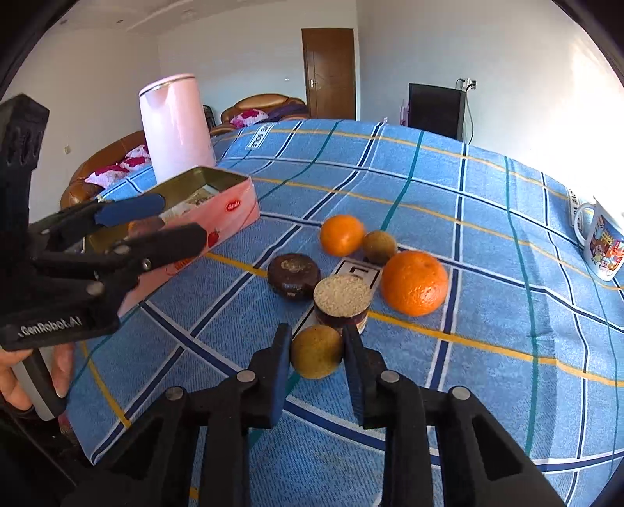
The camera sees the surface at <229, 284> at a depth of 7in.
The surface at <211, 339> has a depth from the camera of 6in.
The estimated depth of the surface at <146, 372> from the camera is 5in.
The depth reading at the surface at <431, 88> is 48in.
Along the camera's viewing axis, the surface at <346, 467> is 3in out.
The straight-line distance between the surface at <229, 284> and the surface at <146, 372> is 4in.
